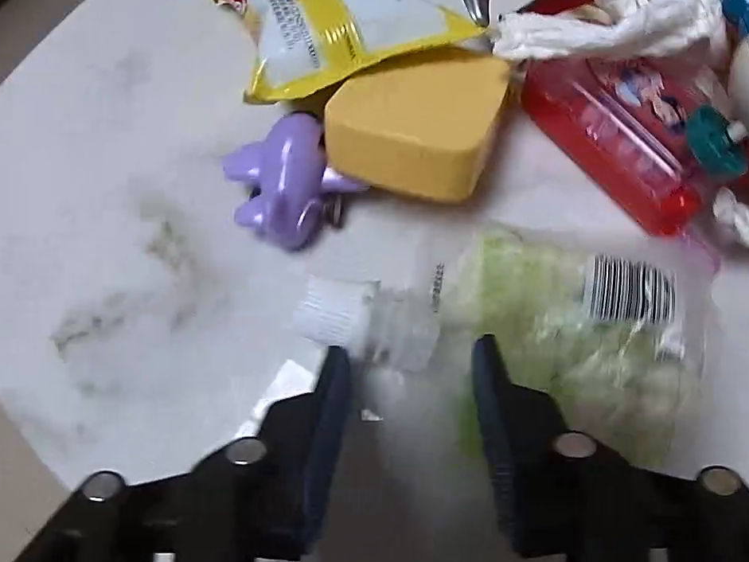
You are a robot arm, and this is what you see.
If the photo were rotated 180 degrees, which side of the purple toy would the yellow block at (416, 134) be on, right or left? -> Left
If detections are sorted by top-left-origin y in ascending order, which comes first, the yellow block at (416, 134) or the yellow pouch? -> The yellow pouch
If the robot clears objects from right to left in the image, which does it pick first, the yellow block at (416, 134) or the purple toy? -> The yellow block
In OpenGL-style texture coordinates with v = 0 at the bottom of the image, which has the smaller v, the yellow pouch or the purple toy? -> The purple toy
